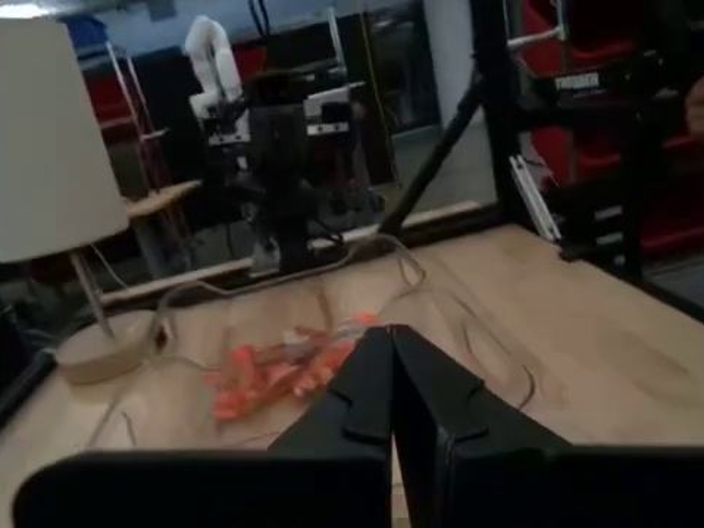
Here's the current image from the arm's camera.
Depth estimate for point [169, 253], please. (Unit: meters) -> 3.301 m
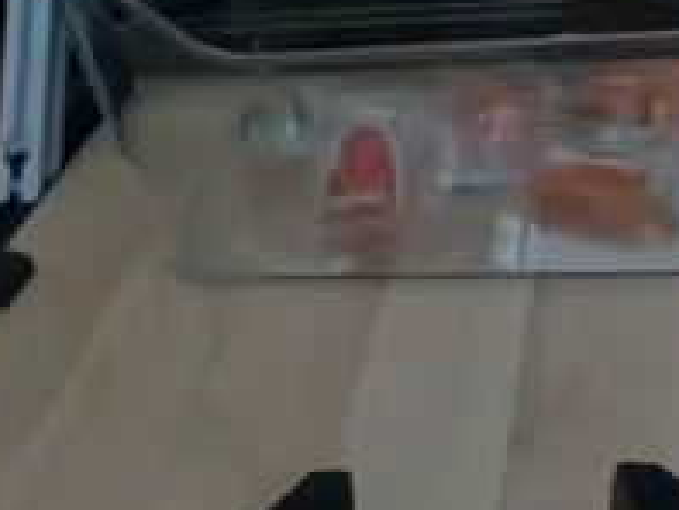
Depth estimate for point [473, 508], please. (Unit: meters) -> 0.280 m
